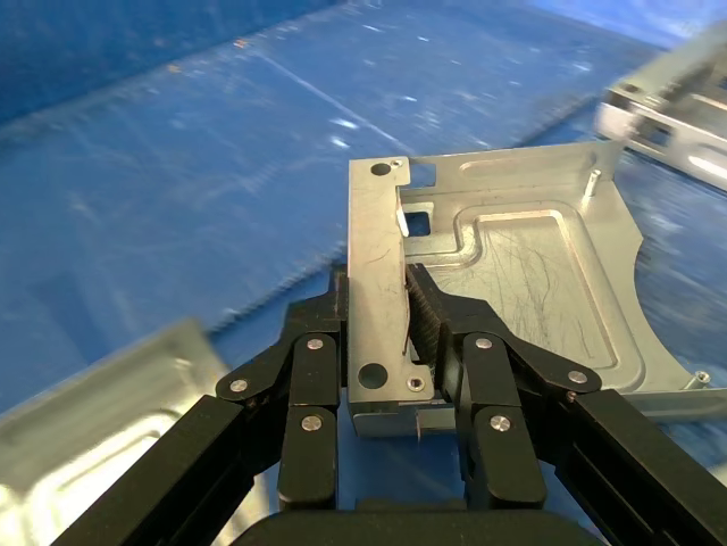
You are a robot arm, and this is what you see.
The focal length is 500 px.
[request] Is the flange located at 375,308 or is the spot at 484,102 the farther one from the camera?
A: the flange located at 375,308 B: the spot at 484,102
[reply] B
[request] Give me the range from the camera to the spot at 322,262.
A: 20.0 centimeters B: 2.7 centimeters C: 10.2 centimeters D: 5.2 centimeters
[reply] A
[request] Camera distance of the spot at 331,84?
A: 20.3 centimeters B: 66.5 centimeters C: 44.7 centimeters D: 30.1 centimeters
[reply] D
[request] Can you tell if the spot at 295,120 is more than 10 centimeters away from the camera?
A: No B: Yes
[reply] B
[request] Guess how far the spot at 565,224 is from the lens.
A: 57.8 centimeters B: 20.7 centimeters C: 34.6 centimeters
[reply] B
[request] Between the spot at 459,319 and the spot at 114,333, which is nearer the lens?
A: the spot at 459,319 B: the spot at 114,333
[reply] A
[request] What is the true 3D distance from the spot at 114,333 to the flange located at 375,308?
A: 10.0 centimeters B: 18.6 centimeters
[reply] A
